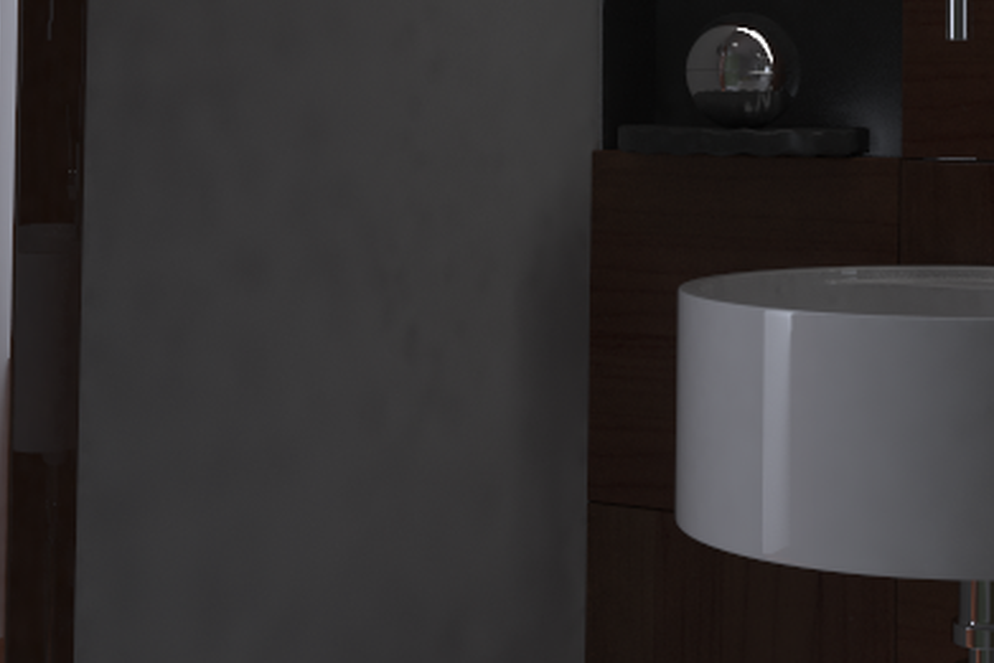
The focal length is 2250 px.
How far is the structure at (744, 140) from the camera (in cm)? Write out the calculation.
Opposite edges: (617, 140), (869, 142)
Actual size ≈ 22.1 cm
Size in pixels = √((869 − 617)² + (142 − 140)²) = 252 px
Distance = focal length × actual size / size in pixels = 2250 × 22.1 / 252 = 197.3 cm
